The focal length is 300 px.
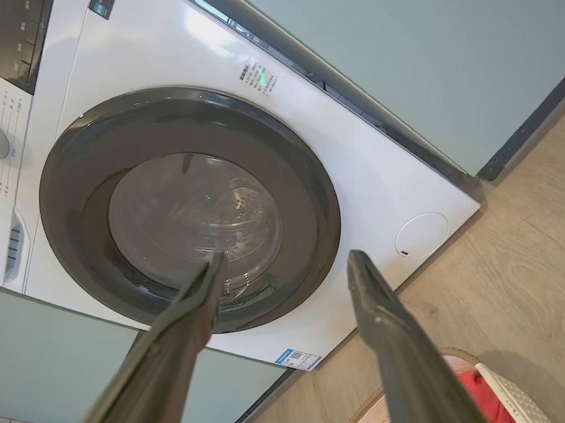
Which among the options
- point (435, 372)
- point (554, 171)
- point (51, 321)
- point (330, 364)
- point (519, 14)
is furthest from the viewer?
point (330, 364)

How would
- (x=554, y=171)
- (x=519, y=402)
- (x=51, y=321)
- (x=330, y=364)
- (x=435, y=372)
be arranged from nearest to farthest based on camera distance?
(x=435, y=372) < (x=519, y=402) < (x=554, y=171) < (x=51, y=321) < (x=330, y=364)

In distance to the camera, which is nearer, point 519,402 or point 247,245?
point 519,402

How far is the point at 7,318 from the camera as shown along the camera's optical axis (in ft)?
1.99

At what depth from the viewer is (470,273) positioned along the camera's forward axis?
56.8 cm

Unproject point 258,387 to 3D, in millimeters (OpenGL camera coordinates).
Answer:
(-67, -496, -834)

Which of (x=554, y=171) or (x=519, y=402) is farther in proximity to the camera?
(x=554, y=171)

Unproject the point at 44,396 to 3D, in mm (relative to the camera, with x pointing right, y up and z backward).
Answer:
(-626, -488, -752)

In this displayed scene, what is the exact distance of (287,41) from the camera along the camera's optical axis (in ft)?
1.36

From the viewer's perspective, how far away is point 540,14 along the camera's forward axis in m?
0.43

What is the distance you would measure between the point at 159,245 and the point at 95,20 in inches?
14.42

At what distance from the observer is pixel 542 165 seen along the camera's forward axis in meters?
0.54

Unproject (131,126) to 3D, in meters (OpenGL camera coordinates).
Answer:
(-0.217, 0.122, -0.422)

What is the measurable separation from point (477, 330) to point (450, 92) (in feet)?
1.34

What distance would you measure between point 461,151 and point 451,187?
0.07 meters

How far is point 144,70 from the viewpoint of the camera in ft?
1.32

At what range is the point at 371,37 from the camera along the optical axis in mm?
421

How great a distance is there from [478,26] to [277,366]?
33.02 inches

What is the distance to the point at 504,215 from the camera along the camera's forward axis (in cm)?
55.6

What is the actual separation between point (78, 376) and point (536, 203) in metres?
1.06

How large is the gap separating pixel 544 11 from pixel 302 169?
440 millimetres

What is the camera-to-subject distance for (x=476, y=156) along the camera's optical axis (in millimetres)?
535
